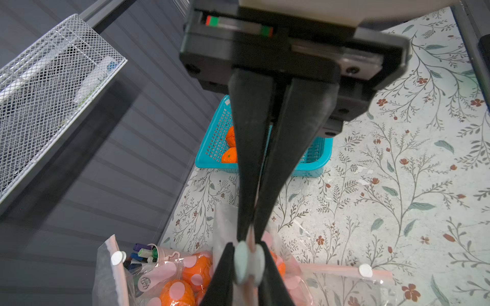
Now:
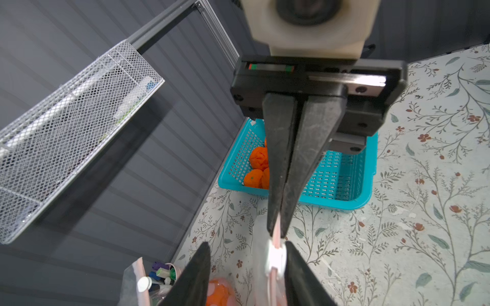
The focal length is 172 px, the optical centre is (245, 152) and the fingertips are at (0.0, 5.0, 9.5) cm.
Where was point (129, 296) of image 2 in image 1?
[105, 271]
